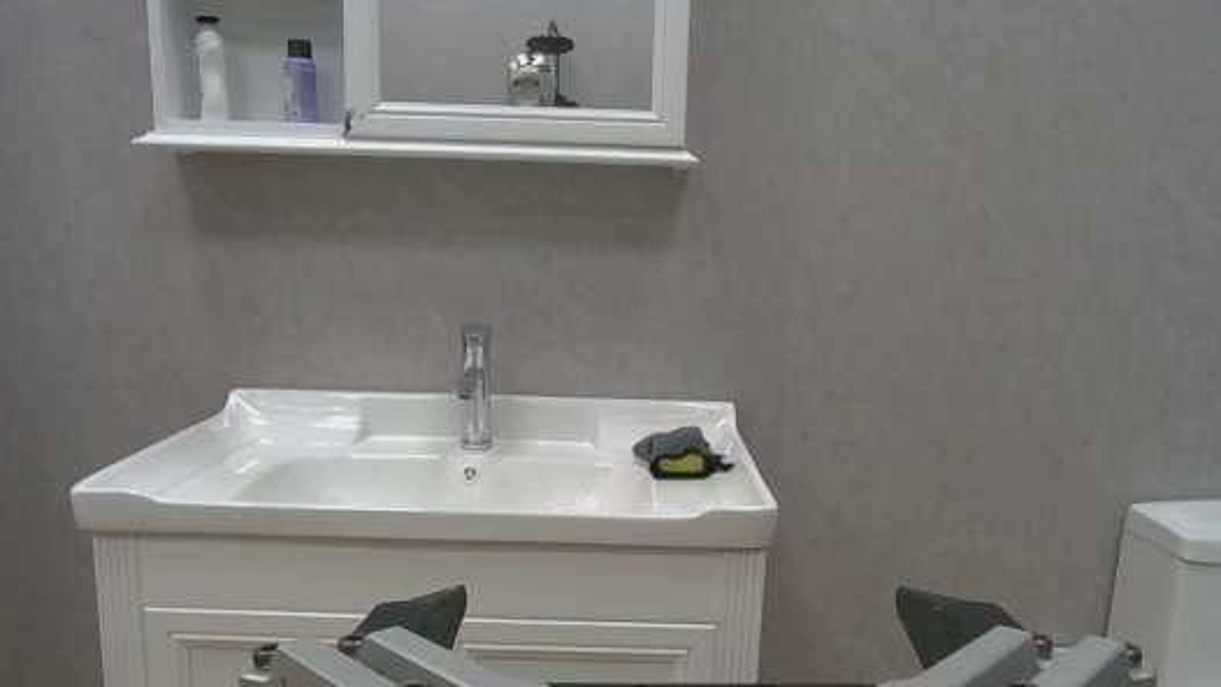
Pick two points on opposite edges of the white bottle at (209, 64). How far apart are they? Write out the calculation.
Physical size ≈ 14.6 cm
Opposite edges: (205, 14), (215, 118)
Apparent size = √((215 − 205)² + (118 − 14)²) = 104 px
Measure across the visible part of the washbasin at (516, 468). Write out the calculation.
Physical size ≈ 79.4 cm
Opposite edges: (129, 459), (758, 475)
Apparent size = √((758 − 129)² + (475 − 459)²) = 629 px
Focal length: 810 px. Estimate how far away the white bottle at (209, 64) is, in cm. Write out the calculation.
Depth = focal length × physical size ÷ apparent size = 810 × 14.6 ÷ 104 = 113.7 cm
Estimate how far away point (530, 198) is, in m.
1.232
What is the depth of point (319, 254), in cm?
123.4
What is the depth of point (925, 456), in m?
1.331
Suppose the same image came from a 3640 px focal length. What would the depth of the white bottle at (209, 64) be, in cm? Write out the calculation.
Depth = focal length × physical size ÷ apparent size = 3640 × 14.6 ÷ 104 = 511.0 cm
